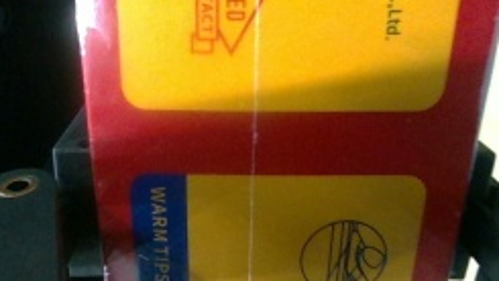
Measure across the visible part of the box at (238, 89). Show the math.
Physical size ≈ 5.7 cm
Opposite edges: (86, 89), (483, 89)
Size in pixels = 483 - 86 = 397 px
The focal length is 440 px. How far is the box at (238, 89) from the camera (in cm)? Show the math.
Depth = focal length * physical size / size in pixels = 440 * 5.7 / 397 = 6.3 cm
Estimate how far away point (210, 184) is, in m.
0.07
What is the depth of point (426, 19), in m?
0.06
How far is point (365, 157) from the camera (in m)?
0.07
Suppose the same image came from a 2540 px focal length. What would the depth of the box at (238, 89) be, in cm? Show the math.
Depth = focal length * physical size / size in pixels = 2540 * 5.7 / 397 = 36.5 cm
